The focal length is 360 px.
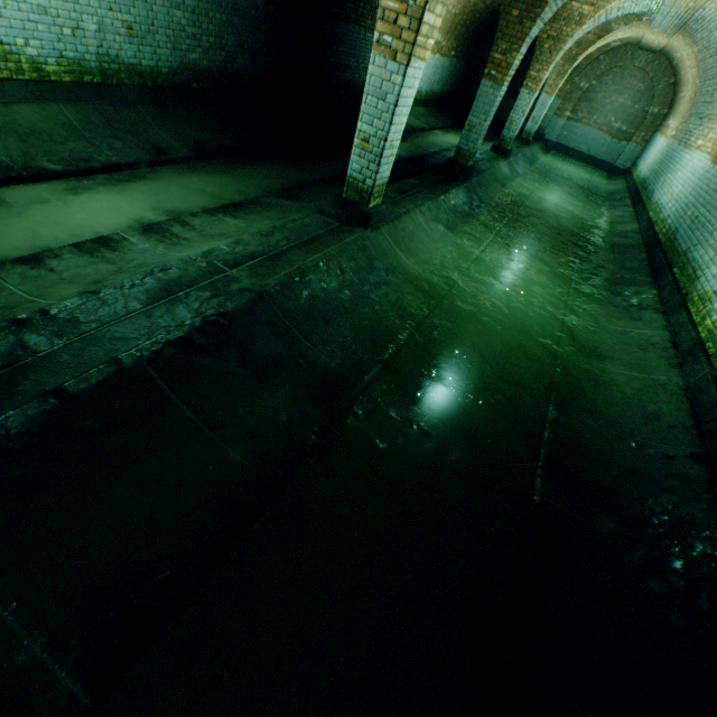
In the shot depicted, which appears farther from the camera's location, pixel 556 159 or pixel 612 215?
pixel 556 159

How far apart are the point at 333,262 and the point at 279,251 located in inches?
24.5

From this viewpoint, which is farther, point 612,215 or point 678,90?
point 678,90

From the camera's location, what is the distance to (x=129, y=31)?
5.78 m

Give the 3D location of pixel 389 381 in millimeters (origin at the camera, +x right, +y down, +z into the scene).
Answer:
(313, 234, 3646)

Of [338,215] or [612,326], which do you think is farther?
[612,326]

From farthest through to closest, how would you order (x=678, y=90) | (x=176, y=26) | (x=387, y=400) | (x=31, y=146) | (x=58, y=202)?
(x=678, y=90)
(x=176, y=26)
(x=31, y=146)
(x=58, y=202)
(x=387, y=400)

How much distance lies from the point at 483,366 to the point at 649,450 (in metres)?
1.73

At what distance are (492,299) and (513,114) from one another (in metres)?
9.62

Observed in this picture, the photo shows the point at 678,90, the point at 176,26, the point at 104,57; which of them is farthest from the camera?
the point at 678,90

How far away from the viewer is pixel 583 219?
10.3 metres

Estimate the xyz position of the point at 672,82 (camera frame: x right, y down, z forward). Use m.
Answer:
(13.92, -12.23, 15.88)

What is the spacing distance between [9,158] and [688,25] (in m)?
16.7

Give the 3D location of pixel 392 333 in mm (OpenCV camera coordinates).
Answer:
(383, -282, 4016)

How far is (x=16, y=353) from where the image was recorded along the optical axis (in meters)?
2.26

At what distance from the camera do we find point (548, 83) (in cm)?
1440

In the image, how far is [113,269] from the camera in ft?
11.4

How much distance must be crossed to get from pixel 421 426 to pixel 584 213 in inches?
435

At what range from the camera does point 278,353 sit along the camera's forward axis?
320 centimetres

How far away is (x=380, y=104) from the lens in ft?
13.7

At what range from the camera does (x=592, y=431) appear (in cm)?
366

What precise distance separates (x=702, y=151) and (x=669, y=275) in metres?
5.11

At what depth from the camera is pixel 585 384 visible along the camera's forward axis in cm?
425
